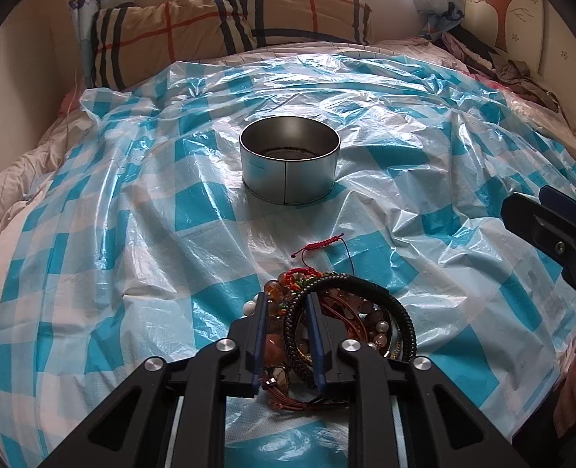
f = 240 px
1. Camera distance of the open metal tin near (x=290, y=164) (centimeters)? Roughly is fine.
19 cm.
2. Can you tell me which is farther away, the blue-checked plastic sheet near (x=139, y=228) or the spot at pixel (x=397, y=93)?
The spot at pixel (x=397, y=93).
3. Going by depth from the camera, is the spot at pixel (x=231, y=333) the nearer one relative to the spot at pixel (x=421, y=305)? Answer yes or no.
Yes.
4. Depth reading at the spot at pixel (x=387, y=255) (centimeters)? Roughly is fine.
18 cm.
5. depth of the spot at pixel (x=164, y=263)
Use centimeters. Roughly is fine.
17 cm.
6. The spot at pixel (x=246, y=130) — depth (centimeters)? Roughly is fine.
23 cm.
